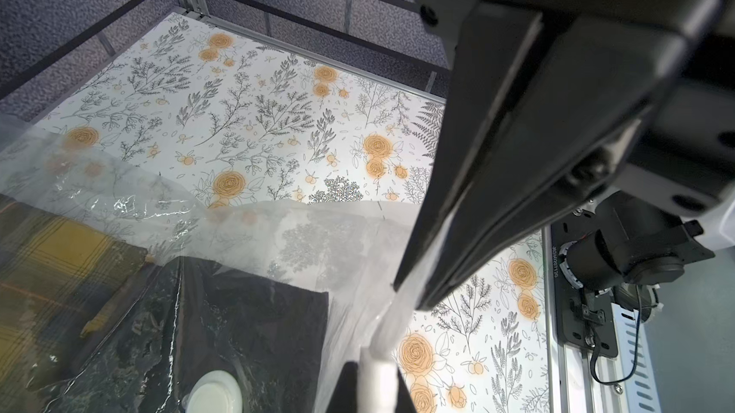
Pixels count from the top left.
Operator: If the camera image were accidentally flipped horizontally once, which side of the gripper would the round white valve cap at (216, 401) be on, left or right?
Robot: right
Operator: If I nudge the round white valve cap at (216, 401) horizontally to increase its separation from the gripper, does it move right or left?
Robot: left
